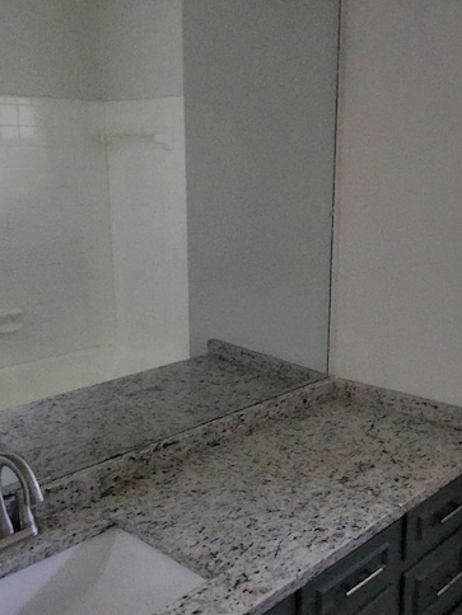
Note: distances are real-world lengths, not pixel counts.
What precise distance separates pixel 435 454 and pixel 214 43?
1318 millimetres

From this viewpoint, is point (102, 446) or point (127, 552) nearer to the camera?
point (127, 552)

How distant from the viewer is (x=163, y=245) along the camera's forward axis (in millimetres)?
2004

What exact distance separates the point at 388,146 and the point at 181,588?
1.34m

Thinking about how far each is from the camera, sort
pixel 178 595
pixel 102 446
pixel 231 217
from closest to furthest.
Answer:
pixel 178 595
pixel 102 446
pixel 231 217

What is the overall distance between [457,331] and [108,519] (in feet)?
3.53

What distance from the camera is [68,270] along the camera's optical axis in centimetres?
179

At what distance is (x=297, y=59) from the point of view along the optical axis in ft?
6.50

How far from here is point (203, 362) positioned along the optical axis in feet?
6.75

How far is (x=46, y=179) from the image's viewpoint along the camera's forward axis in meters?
1.74

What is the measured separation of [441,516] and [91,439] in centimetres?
93

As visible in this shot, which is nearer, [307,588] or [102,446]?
[307,588]

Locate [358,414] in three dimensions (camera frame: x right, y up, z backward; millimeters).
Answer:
(404, -341, -1984)

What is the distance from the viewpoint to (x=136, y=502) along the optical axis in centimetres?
151

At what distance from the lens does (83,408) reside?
1714 mm

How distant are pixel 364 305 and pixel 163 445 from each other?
797mm

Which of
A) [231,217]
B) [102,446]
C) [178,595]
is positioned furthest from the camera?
[231,217]

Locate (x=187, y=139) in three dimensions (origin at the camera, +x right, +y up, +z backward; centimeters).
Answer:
(-13, 52, -201)

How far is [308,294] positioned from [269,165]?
0.44 metres

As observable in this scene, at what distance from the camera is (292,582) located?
119cm

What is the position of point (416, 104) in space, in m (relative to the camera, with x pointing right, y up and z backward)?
(0.53, 0.58, -1.81)

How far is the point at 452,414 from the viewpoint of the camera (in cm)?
183

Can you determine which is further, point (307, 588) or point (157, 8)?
point (157, 8)
